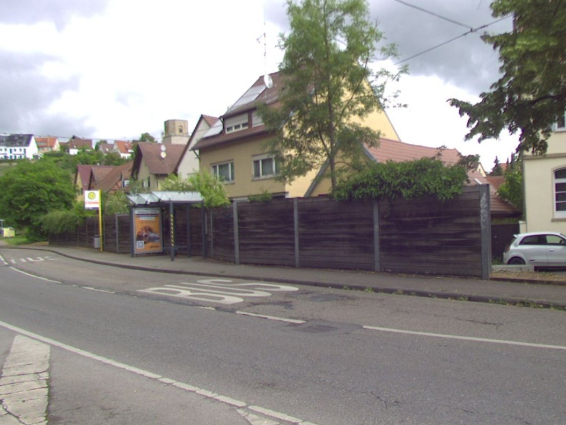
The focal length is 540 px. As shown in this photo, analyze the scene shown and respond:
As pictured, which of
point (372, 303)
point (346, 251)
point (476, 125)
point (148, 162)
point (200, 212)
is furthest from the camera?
point (148, 162)

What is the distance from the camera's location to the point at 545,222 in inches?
891

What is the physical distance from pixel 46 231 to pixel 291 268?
34.8 metres

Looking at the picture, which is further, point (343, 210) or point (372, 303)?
point (343, 210)

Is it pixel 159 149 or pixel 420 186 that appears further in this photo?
pixel 159 149

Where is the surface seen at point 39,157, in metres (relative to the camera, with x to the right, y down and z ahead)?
(-21.72, -4.80, 49.66)

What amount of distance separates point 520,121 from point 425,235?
12.6 feet

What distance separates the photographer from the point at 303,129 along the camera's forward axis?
15.6m

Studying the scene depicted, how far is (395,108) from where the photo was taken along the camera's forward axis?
48.6 ft

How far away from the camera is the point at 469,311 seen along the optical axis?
8.70 metres

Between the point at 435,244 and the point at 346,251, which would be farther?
the point at 346,251

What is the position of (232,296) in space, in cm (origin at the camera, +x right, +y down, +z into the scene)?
(-111, 178, 1183)

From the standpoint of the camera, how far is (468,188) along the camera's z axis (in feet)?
38.9

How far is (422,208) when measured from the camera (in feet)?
41.9

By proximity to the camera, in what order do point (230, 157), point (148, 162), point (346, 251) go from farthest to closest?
1. point (148, 162)
2. point (230, 157)
3. point (346, 251)

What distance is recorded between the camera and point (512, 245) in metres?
20.9

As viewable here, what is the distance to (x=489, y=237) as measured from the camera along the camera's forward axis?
37.7 feet

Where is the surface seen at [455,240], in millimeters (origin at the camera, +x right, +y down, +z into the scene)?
(3973, 625, 12101)

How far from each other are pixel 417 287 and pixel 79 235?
105 feet

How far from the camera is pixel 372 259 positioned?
13911 mm

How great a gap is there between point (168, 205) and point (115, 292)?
23.9 ft

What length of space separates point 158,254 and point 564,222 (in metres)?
18.5

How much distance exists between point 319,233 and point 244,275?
2.44m
